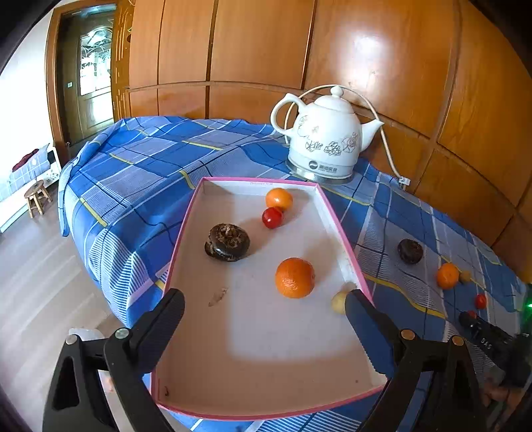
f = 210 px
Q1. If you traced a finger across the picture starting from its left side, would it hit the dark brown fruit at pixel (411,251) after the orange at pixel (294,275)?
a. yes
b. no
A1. a. yes

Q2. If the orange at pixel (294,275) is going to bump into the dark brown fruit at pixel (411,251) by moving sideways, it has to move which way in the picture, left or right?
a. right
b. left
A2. a. right

